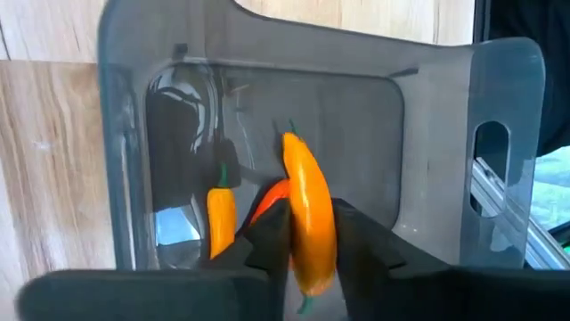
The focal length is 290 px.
Prompt: Point (116, 44) and point (234, 138): which is further from the camera?
Response: Point (234, 138).

Prompt: Length of the straight line joining point (116, 44) and point (369, 69)?
Response: 0.151m.

Prompt: how far is it point (21, 219) to point (234, 138)
Response: 0.101m.

Prompt: Estimate the distance between the camera and point (374, 307).
Response: 0.063m.

